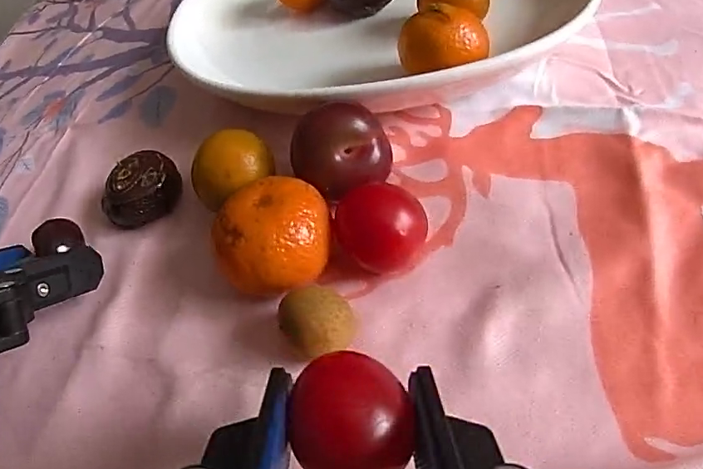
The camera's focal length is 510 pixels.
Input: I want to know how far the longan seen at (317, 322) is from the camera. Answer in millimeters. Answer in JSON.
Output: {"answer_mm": 157}
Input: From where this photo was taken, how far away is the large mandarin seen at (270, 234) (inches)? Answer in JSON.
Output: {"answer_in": 6.5}
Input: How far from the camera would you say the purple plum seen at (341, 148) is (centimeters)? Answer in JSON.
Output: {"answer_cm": 18.4}
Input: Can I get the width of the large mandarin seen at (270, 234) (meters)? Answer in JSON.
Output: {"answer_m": 0.040}
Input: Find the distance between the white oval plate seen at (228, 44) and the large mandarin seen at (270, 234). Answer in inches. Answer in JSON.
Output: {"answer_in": 7.0}
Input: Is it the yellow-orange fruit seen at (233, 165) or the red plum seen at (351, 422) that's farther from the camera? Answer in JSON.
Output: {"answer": "yellow-orange fruit"}
